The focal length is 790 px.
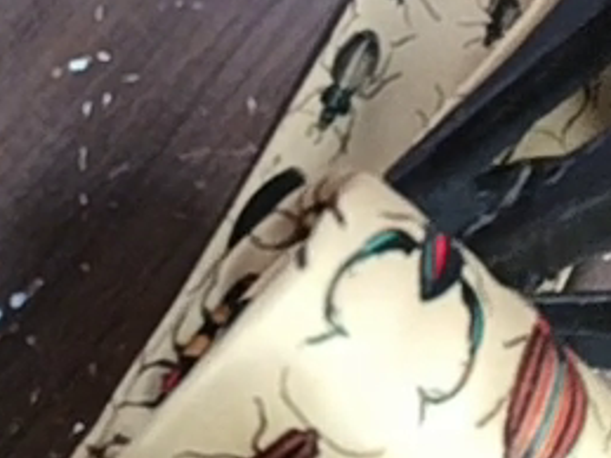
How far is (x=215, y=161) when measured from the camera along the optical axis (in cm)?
14.8

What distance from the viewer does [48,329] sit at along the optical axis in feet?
0.424

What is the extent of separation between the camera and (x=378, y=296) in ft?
0.280

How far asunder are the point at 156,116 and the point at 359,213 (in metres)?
0.068

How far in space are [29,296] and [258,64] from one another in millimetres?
64

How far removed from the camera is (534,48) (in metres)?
0.129

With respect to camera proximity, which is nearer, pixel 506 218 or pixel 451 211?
pixel 506 218

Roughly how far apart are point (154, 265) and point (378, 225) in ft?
0.202

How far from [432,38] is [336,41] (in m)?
0.023

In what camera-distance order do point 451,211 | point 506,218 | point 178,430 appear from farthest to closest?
1. point 451,211
2. point 506,218
3. point 178,430

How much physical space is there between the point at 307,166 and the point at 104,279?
45mm

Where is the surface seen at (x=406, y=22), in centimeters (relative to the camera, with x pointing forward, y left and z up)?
(16.9, -2.3, 4.5)

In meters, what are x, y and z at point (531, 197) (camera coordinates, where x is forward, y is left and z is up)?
(0.112, -0.033, 0.004)

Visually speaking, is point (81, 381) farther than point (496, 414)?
Yes

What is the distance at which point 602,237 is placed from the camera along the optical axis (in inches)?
4.19

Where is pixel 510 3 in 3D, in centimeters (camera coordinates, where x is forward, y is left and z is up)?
(18.0, -5.0, 5.2)

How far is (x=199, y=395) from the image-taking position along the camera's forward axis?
0.274ft

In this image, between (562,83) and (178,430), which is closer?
(178,430)

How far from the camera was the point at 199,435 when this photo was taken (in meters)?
0.085

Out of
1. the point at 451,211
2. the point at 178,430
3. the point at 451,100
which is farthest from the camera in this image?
the point at 451,100

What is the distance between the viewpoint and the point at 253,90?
0.154 meters

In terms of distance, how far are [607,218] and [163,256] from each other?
7.6 centimetres

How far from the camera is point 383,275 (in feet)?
0.284
